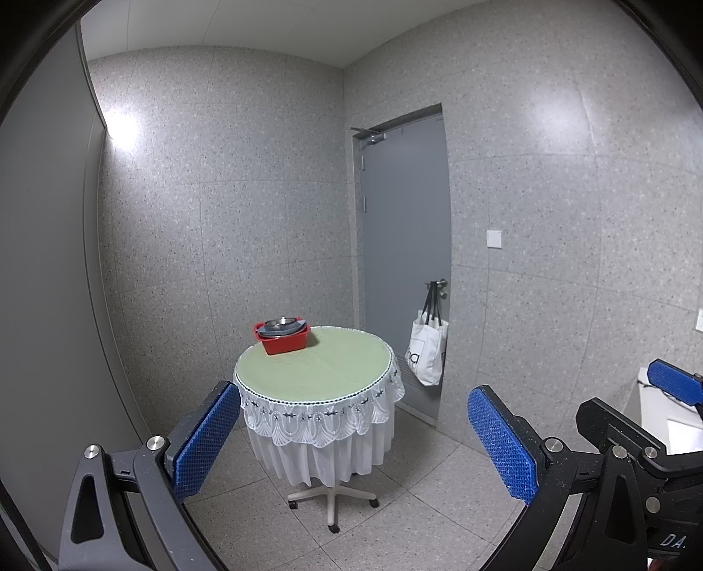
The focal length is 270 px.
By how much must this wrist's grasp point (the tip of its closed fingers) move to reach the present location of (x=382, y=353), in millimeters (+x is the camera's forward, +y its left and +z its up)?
(832, -115, -145)

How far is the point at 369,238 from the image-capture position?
2035 mm

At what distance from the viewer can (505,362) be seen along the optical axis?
1.283 m

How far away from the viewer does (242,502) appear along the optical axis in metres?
1.115

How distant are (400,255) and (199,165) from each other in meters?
1.462

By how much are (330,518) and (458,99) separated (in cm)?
231.1

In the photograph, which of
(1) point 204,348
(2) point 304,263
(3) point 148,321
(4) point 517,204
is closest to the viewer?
(4) point 517,204

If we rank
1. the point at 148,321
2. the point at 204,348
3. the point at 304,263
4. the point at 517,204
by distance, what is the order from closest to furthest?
1. the point at 517,204
2. the point at 148,321
3. the point at 204,348
4. the point at 304,263

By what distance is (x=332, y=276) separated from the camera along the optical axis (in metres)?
2.186

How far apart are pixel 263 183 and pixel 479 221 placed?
138.0cm

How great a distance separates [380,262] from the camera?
197.7cm

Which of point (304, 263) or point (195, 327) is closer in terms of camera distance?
point (195, 327)

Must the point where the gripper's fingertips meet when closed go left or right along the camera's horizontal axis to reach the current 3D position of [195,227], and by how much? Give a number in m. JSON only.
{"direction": "left", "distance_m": 0.966}

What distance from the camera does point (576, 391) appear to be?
3.138 ft

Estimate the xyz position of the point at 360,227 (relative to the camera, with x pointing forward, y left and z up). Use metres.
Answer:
(2.092, -0.084, 0.594)

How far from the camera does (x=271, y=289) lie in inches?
74.87

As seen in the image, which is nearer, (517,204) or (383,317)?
(517,204)

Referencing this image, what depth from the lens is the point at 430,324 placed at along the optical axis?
64.51 inches

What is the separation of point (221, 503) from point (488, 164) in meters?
2.294

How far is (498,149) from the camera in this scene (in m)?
1.081

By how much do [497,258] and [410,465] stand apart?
128.2 cm

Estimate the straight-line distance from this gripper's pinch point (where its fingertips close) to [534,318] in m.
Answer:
1.348

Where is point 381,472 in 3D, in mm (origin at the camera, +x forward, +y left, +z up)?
(1392, -185, -997)

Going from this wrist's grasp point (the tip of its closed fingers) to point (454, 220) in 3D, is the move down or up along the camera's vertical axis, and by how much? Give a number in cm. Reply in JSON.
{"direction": "up", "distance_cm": 49.9}

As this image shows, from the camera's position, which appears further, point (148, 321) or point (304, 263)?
point (304, 263)

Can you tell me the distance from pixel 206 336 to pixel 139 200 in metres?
0.998

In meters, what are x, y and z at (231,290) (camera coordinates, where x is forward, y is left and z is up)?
(1.717, 0.793, 0.086)
